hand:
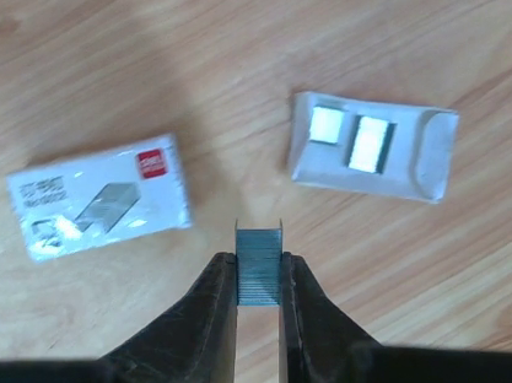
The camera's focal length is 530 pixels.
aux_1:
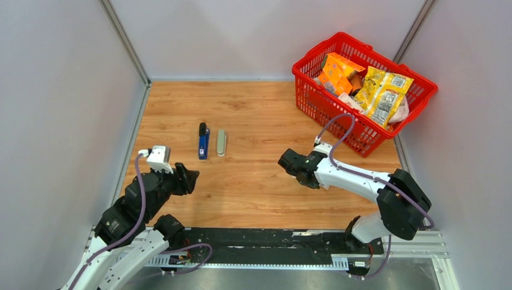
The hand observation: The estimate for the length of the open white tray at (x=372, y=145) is 5.3 cm.
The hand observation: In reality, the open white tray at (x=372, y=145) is 3.0 cm wide.
